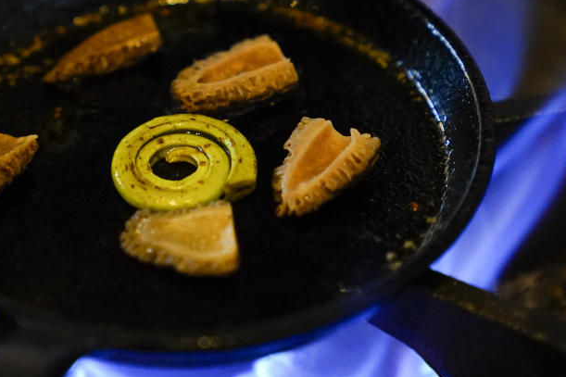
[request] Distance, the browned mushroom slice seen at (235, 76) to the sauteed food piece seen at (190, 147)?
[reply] 2.6 cm
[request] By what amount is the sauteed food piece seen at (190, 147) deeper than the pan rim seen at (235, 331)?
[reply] 4.7 cm
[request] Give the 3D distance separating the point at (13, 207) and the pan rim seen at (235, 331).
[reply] 6.9 cm
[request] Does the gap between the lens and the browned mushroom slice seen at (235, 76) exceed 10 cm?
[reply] yes
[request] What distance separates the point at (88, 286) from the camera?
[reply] 25.6 cm
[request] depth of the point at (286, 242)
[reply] 26.4 cm
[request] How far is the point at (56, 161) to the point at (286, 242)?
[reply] 6.0 cm
